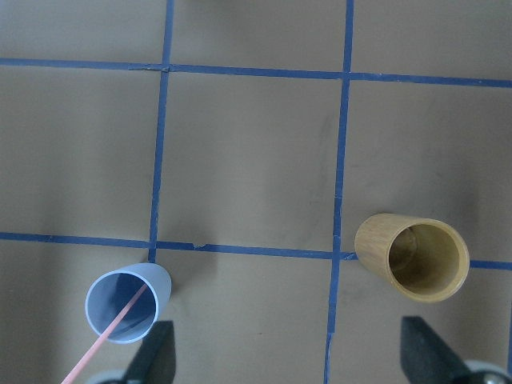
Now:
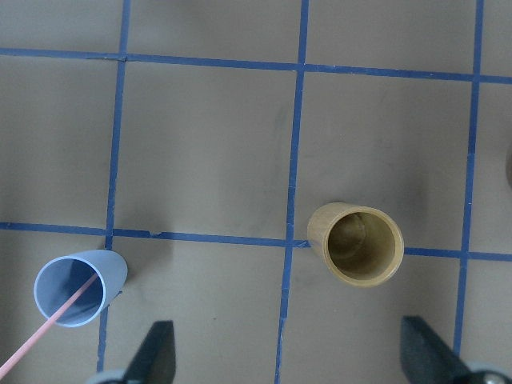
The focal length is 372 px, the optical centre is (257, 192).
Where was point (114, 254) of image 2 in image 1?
[158, 267]
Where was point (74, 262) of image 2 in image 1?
[122, 276]
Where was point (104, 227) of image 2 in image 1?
[147, 240]
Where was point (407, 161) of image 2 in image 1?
[457, 170]
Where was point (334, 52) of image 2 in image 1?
[381, 60]
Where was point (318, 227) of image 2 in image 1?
[372, 239]
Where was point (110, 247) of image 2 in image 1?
[153, 260]
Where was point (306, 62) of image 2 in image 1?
[352, 70]
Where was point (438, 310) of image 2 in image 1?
[492, 323]
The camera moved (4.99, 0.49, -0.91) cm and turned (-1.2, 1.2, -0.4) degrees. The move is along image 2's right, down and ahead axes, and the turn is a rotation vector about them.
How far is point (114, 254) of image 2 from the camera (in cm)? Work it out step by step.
Match in image 1: (158, 267)
Lens distortion: small
Without the rotation = (158, 267) rotated by (1.2, -1.2, 0.4) degrees = (150, 259)
Disparity in x = 150 - 114 = 36 px
Pixels from centre = 150 - 257 = -107 px
Depth = (focal length * move right - pixels from centre * move ahead) / disparity = (372 * 4.99 - (-107) * (-0.91)) / 36 = (1856.28 - 97.37) / 36 = 1758.91 / 36 = 48.9 cm
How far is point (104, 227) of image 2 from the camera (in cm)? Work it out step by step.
Match in image 1: (147, 240)
Lens distortion: small
Without the rotation = (147, 240) rotated by (1.2, -1.2, 0.4) degrees = (138, 232)
Disparity in x = 138 - 104 = 34 px
Pixels from centre = 138 - 257 = -119 px
Depth = (focal length * move right - pixels from centre * move ahead) / disparity = (372 * 4.99 - (-119) * (-0.91)) / 34 = (1856.28 - 108.29) / 34 = 1747.99 / 34 = 51.4 cm
